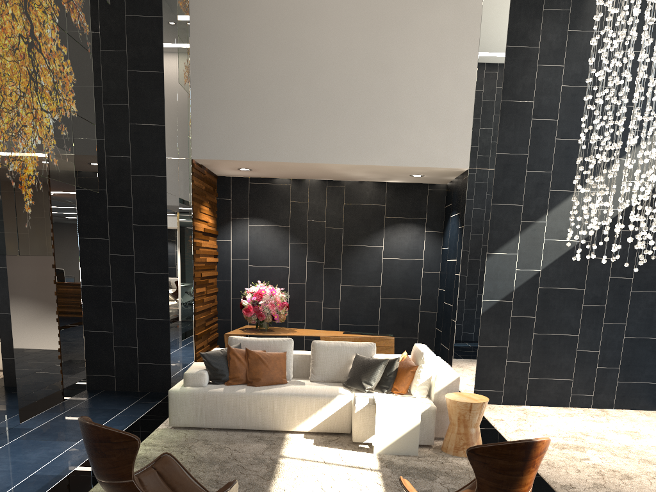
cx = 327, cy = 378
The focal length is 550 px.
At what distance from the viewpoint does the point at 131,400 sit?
653 centimetres

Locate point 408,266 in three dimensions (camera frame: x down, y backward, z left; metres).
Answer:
(-1.61, -7.88, -1.15)

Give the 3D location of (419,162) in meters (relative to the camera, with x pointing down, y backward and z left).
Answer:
(-2.49, -6.37, -1.06)

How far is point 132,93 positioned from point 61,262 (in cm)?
213

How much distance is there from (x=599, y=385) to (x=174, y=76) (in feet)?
20.4

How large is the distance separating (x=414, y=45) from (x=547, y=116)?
5.57 feet

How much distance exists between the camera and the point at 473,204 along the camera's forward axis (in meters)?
6.46

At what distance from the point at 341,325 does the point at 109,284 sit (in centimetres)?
318

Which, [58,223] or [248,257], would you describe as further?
[248,257]

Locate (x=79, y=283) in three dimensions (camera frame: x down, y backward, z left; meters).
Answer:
(-1.16, -6.72, 3.03)

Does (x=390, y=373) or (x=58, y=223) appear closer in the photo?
(x=390, y=373)

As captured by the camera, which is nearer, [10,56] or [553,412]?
[10,56]

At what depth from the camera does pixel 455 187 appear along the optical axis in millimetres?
7042

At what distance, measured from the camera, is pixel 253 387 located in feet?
18.2

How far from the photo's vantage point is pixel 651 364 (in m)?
6.82

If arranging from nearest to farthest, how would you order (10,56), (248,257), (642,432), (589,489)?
(10,56), (589,489), (642,432), (248,257)

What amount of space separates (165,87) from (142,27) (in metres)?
0.65

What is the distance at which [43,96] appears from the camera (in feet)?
13.1

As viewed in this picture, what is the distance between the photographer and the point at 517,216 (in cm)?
648

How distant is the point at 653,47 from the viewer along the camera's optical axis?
6.09 meters

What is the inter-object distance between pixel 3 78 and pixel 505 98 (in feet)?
16.5

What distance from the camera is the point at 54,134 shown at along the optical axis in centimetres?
417

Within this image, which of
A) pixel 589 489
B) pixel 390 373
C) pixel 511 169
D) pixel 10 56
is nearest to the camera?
pixel 10 56
